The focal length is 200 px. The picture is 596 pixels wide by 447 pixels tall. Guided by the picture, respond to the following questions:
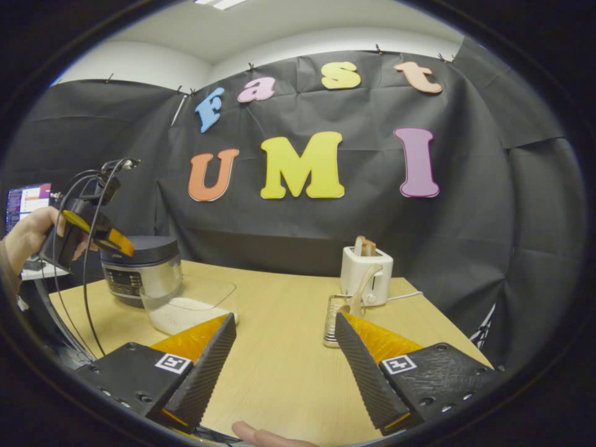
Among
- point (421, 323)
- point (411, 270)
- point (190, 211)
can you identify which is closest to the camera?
point (421, 323)

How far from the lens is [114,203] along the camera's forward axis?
0.900m

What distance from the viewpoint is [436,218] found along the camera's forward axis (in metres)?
0.674

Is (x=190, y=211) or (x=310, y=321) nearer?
(x=310, y=321)

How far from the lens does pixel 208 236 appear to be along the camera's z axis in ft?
3.082

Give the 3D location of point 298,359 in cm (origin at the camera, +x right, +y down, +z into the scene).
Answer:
(0.5, 28.4, 30.3)

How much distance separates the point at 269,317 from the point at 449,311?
79.0 cm

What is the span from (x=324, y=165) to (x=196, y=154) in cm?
69.6

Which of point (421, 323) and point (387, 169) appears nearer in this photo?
point (421, 323)

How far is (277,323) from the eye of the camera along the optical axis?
0.443m

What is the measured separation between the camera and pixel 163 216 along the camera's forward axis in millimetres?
935

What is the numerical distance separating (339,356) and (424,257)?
59.5 centimetres

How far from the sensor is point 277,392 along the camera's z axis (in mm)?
204

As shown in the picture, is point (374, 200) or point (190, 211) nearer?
point (374, 200)

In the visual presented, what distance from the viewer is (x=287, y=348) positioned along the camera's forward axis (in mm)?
336

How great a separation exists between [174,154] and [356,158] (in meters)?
0.972

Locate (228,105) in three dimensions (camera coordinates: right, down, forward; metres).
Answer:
(-0.371, -0.767, 0.926)

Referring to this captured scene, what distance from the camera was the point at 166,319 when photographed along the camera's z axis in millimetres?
302

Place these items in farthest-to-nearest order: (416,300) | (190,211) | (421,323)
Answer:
(190,211)
(416,300)
(421,323)

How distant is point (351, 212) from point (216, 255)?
669 mm

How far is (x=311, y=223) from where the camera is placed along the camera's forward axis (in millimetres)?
816

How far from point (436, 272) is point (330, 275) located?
1.496 feet

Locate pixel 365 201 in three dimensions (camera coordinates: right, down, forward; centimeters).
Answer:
(26.0, -9.9, 75.1)
